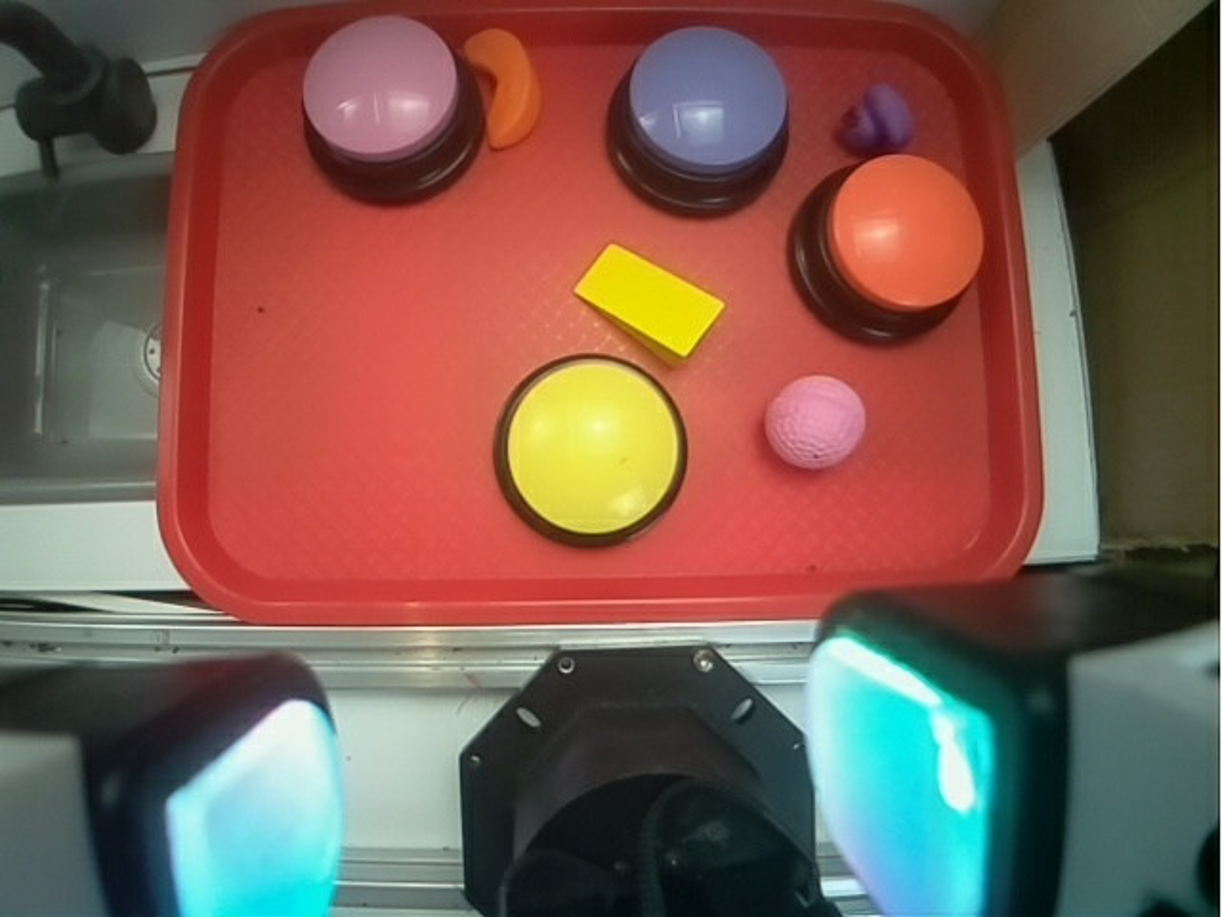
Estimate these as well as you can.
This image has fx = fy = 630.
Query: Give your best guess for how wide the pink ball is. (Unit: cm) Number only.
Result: 4.0
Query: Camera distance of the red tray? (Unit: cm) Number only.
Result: 29.6
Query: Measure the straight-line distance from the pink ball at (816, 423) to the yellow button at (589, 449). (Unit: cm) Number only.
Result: 9.3
